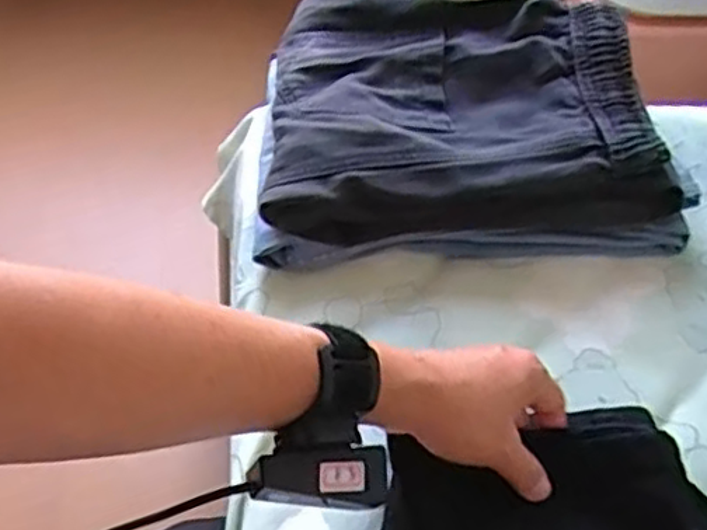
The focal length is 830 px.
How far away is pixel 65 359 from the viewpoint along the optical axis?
0.323 m

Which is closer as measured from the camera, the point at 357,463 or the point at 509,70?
the point at 357,463

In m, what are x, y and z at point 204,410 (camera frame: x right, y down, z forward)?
(-0.070, 0.068, 0.382)

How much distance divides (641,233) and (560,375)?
158mm

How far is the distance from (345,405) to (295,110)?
346 millimetres

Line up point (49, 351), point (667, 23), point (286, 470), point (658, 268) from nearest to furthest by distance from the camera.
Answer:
point (49, 351)
point (286, 470)
point (658, 268)
point (667, 23)

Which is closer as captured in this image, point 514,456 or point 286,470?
point 286,470

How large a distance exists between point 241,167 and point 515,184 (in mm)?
283

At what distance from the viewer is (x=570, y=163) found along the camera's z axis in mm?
674

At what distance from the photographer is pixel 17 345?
311 millimetres

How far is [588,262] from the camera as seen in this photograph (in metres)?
0.709

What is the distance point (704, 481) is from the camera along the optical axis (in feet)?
1.946

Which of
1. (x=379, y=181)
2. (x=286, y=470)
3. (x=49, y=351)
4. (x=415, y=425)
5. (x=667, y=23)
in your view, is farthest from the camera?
(x=667, y=23)

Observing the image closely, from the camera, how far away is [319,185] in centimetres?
64.4

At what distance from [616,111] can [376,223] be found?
0.750 feet

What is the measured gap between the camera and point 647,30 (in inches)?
51.26

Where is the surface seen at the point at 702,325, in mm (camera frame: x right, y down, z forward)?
(281, 49, 684)

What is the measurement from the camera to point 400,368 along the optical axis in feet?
1.450

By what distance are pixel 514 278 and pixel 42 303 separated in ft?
1.485

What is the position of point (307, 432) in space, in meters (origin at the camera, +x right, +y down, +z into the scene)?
(-0.024, 0.088, 0.433)

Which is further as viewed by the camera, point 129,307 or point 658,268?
point 658,268

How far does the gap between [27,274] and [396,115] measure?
1.442ft

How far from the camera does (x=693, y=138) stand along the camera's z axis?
2.761 feet
